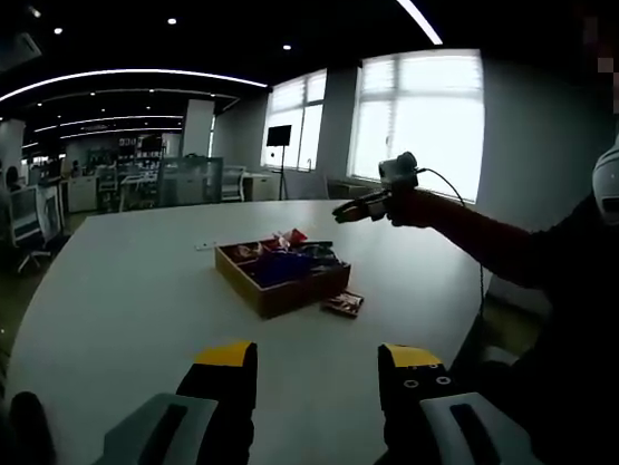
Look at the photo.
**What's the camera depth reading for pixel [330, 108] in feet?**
10.2 ft

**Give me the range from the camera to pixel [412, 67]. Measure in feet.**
7.0 ft

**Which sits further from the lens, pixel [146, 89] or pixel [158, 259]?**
pixel [146, 89]

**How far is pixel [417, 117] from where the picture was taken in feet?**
7.4 ft

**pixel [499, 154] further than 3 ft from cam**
yep

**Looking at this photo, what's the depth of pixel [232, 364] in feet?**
0.3 ft

